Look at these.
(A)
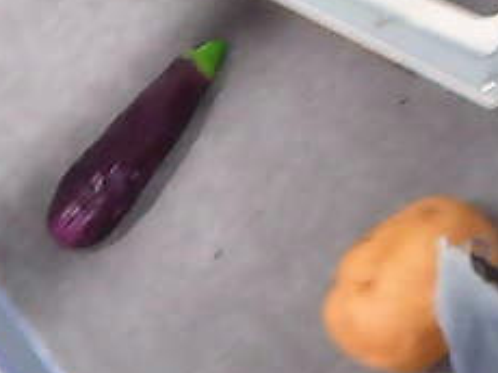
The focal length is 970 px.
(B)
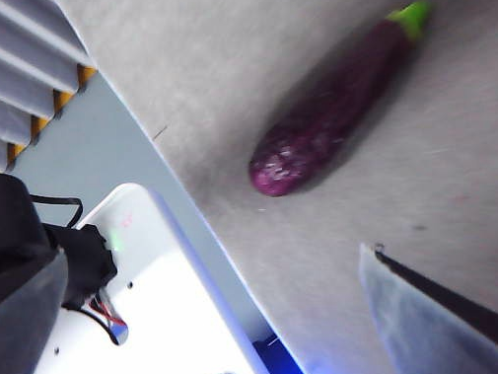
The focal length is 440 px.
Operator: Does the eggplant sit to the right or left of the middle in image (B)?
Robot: right
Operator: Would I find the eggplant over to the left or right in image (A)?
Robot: left
